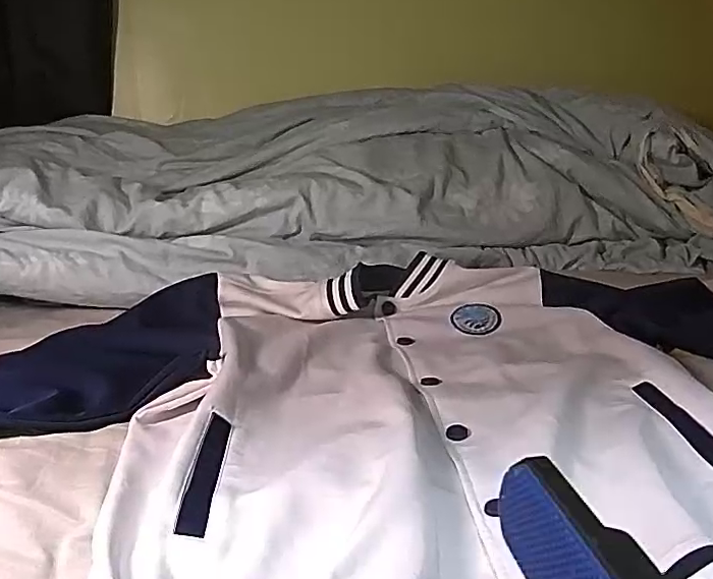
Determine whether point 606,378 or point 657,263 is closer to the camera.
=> point 606,378
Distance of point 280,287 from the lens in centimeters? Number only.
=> 78.8
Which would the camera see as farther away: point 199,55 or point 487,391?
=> point 199,55
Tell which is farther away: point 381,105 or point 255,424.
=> point 381,105
